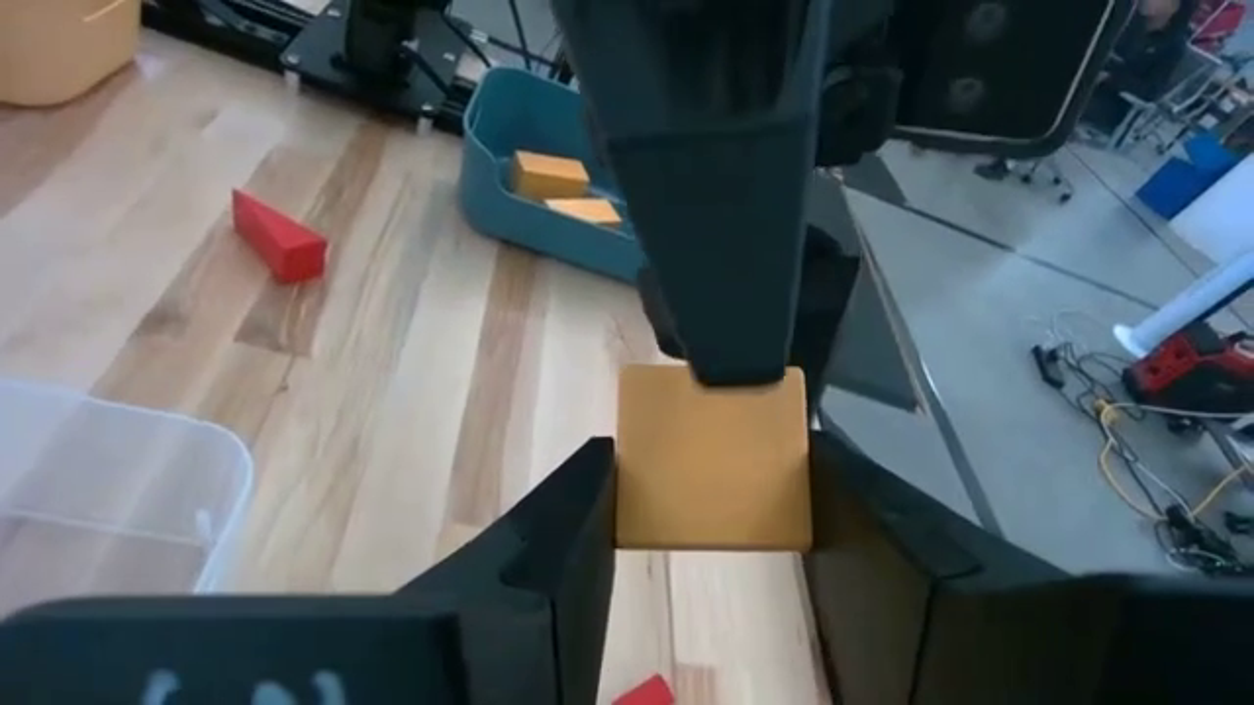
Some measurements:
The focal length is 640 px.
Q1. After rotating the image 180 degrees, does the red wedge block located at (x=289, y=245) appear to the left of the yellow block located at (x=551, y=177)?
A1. no

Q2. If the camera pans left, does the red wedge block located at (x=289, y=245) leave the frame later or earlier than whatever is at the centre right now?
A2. later

